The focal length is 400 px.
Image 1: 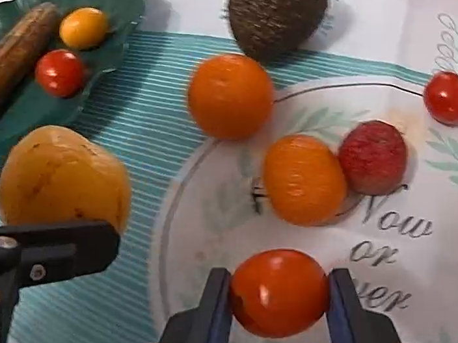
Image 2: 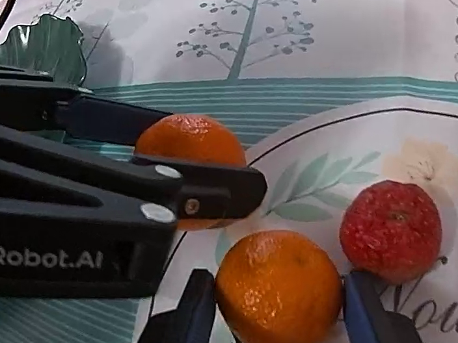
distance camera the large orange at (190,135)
14.1 cm

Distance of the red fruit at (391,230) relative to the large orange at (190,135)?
7.7 cm

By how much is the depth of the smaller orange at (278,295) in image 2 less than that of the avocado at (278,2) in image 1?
9.9 cm

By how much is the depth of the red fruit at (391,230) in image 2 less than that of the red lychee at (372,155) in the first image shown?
5.8 cm

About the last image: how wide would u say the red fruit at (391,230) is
3.2 cm

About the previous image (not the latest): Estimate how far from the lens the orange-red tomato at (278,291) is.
10.4 cm

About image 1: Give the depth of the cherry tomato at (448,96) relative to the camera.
18.9 cm

